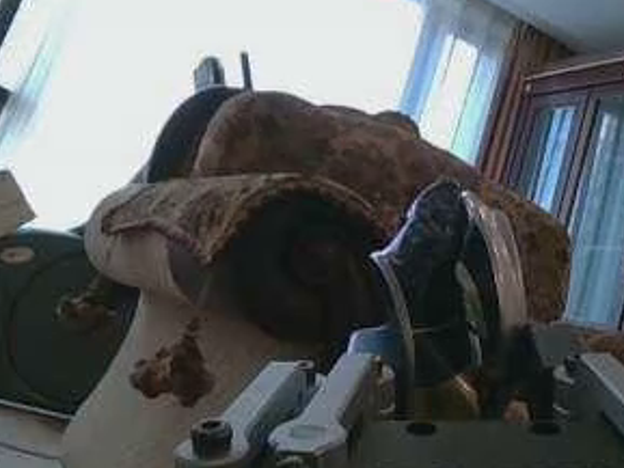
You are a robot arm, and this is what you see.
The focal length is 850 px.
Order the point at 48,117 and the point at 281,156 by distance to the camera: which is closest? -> the point at 281,156
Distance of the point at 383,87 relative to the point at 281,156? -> 2.41 metres
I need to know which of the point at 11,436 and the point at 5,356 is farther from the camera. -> the point at 5,356
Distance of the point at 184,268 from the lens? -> 1.25 metres
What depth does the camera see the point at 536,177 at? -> 4.05 metres
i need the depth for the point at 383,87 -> 4.08 metres
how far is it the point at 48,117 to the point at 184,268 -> 2.47 metres
